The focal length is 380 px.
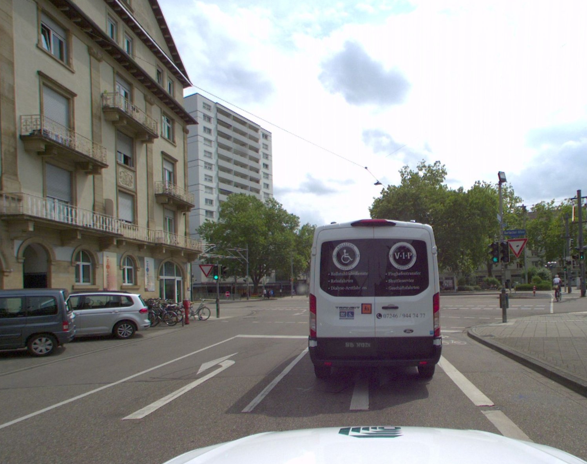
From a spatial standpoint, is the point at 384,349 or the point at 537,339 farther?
the point at 537,339

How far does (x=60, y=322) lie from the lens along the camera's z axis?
11.4 metres

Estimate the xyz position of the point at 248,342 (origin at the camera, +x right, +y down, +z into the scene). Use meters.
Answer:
(-1.26, 3.32, 11.61)

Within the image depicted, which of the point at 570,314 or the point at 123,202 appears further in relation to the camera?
the point at 123,202

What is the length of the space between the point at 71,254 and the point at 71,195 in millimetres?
2964

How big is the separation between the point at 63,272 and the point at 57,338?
33.1 feet

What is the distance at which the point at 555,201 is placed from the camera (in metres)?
71.5

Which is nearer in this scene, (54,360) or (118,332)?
(54,360)

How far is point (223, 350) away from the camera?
10239 mm

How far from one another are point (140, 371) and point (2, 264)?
12564 millimetres

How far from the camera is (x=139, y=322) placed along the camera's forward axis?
1450 centimetres

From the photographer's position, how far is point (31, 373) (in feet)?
30.4

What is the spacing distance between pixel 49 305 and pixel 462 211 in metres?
49.8

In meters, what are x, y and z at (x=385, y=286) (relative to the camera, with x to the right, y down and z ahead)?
(1.30, 0.75, 5.09)

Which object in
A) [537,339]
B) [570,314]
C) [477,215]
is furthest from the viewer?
[477,215]

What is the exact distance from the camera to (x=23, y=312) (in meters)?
11.1

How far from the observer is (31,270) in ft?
65.7

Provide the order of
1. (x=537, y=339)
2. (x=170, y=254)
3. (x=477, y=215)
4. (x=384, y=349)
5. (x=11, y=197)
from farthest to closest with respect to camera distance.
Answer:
(x=477, y=215) → (x=170, y=254) → (x=11, y=197) → (x=537, y=339) → (x=384, y=349)

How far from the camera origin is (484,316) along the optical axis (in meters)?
16.2

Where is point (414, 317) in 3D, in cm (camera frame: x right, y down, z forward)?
(173, 119, 506)

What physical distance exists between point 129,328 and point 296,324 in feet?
20.6

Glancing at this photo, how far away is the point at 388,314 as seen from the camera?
5.09m

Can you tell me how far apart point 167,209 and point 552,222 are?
7228 centimetres
